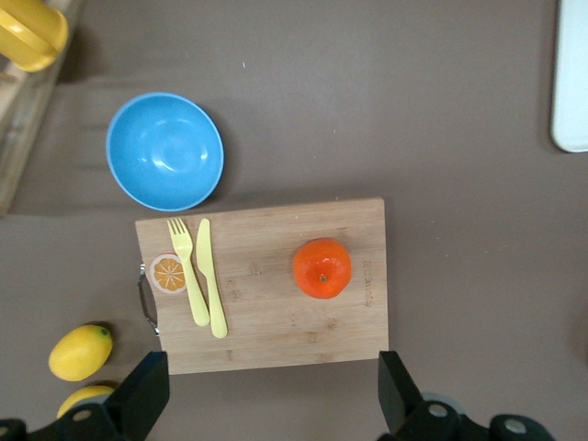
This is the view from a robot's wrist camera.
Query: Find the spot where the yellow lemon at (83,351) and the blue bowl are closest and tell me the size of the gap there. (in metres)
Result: 0.197
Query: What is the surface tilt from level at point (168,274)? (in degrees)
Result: 2
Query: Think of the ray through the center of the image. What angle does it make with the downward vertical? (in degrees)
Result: 13
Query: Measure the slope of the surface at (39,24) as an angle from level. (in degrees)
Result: 66
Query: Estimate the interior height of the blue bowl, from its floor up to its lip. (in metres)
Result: 0.041
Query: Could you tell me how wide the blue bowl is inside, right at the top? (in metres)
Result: 0.125
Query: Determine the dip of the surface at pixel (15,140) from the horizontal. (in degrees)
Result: 7
